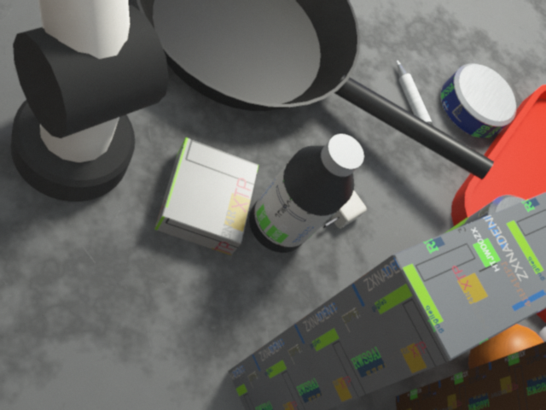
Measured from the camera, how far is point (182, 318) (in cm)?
54.8

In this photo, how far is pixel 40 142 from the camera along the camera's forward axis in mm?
529

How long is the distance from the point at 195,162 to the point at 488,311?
1.038 ft

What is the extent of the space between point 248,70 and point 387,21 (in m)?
0.220

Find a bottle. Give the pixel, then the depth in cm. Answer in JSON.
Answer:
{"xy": [305, 194], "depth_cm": 52.6}

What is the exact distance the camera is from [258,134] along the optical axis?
65.8cm

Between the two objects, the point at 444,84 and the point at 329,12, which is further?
the point at 444,84

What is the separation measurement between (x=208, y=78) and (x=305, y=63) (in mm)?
118

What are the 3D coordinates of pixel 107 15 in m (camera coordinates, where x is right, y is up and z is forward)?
(-0.106, 0.121, 0.428)

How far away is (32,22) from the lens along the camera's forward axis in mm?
616

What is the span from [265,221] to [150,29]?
0.196 metres

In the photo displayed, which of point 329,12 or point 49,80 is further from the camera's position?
point 329,12

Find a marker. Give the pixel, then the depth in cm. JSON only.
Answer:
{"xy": [412, 94], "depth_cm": 74.9}

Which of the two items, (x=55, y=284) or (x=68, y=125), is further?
(x=55, y=284)

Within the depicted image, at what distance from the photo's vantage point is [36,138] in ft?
1.736

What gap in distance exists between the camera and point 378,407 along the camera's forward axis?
1.900 ft

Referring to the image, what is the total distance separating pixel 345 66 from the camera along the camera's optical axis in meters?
0.692

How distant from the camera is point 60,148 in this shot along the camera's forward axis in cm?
51.9

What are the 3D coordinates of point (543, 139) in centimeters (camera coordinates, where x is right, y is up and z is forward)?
(32.9, 8.0, 81.5)
